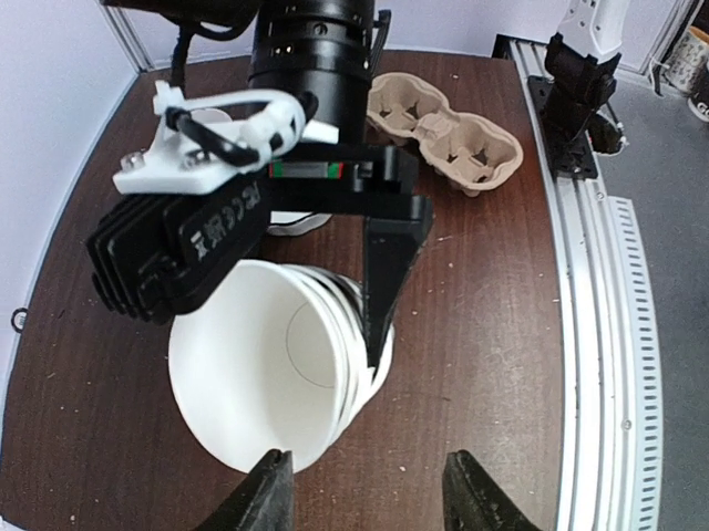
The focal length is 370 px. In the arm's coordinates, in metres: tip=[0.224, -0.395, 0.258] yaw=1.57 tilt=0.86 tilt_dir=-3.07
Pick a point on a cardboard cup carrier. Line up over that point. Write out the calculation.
Cardboard cup carrier: at (443, 127)
Going straight down, the gripper lands at: (391, 446)
Gap right in the picture ≈ 0.071 m
Gap up in the picture ≈ 0.335 m
Picture right, in the arm's axes = (cos(yaw), sin(yaw)) = (cos(1.57), sin(1.57)) = (0.001, 1.000)
Picture up, in the arm's axes = (-sin(yaw), cos(yaw)) = (-1.000, 0.001)
Move = gap right × picture right + gap up × picture up = 0.071 × (0.001, 1.000) + 0.335 × (-1.000, 0.001) = (-0.335, 0.071) m
Goal = tip + move = (0.224, -0.395) + (-0.335, 0.071) = (-0.111, -0.324) m
Distance to move = √((-0.335)² + 0.071²) = 0.342 m
Lined up before the move (within 0.02 m)? 0.342 ≥ 0.02, so no
